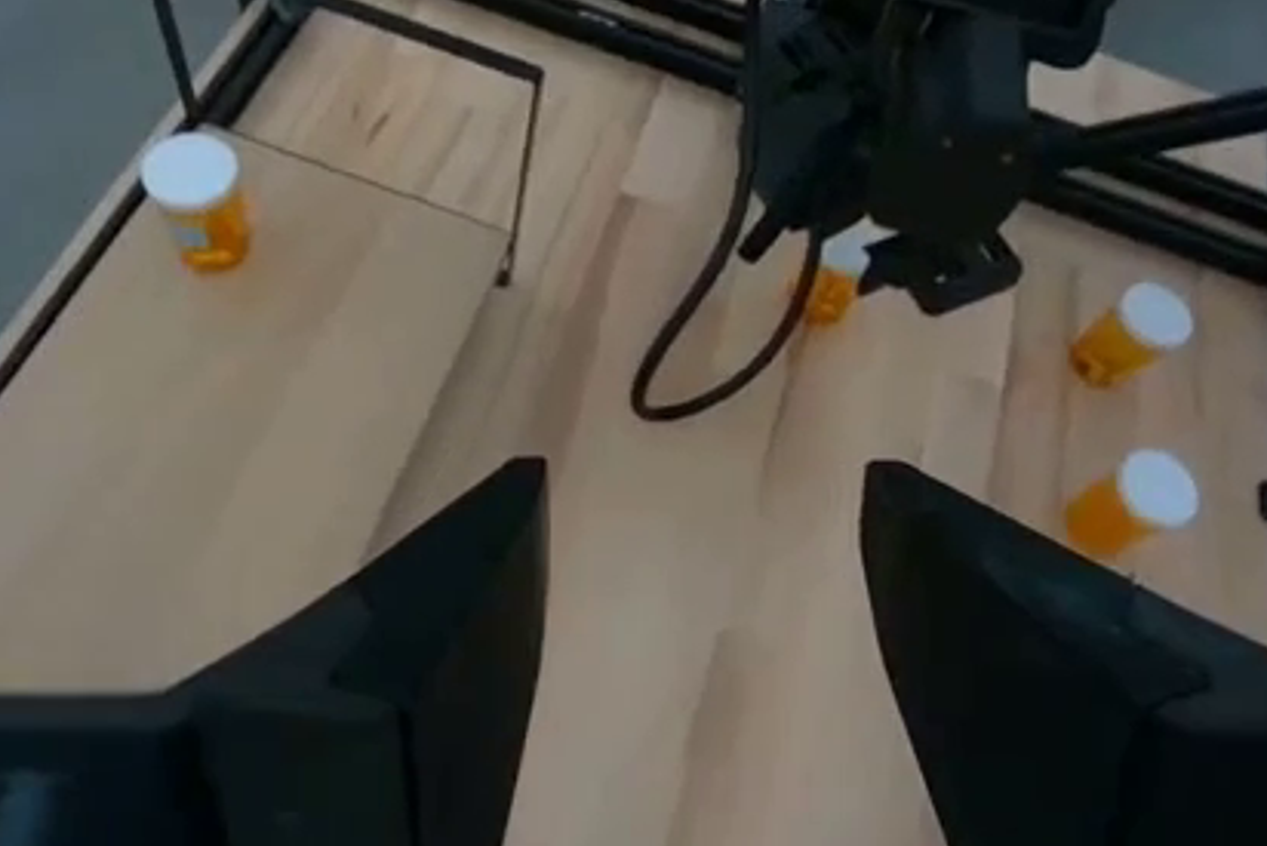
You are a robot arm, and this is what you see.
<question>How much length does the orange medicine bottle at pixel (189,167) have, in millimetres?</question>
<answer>74 millimetres</answer>
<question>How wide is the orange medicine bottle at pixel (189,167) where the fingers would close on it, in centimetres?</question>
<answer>3.8 centimetres</answer>
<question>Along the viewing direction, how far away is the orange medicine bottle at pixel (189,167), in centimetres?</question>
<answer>48.7 centimetres</answer>
